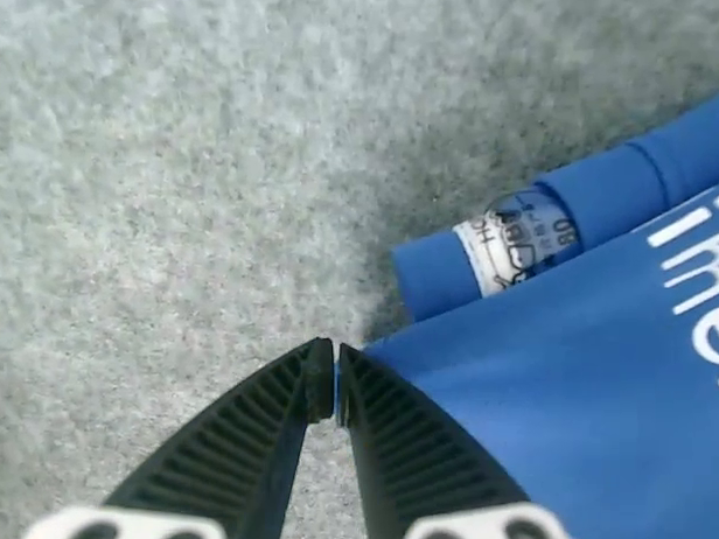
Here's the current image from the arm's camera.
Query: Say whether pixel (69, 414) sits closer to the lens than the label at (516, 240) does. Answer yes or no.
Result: no
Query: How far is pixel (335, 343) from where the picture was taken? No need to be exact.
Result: 15 cm
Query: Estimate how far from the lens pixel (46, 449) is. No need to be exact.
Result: 17 cm
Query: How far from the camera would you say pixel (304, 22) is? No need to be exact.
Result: 12 cm
